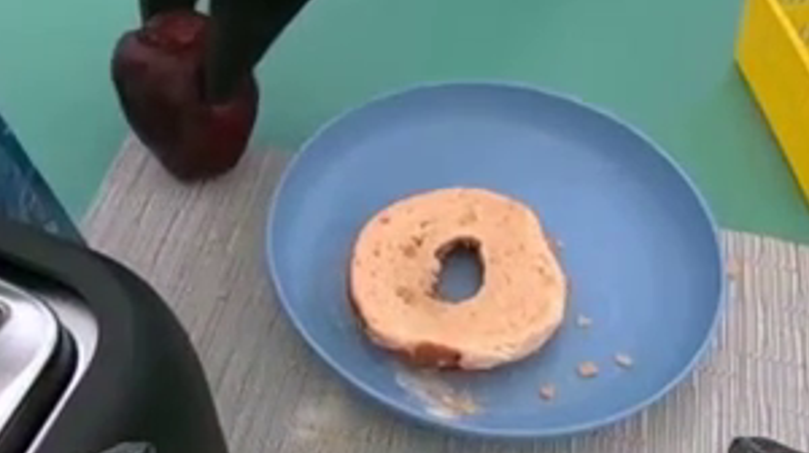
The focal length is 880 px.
Is the fruit at (x=190, y=128) the wrong answer to 'which is more to the left in this image, the fruit at (x=190, y=128) or the browned bagel?' Answer: No.
In a copy of this image mirrored top-to-bottom, is the browned bagel to the left or right of the fruit at (x=190, y=128)? Answer: Right.
When sorting by increasing size, is it an error if the browned bagel comes earlier than the light-blue plate at (x=508, y=138)? Answer: No.
Which of the light-blue plate at (x=508, y=138) or the browned bagel would be the wrong answer to 'which is bigger in real life?' Answer: The browned bagel.
With y measured downward from the top of the image, whose center has the lower y number, the browned bagel or the fruit at (x=190, y=128)? Answer: The fruit.
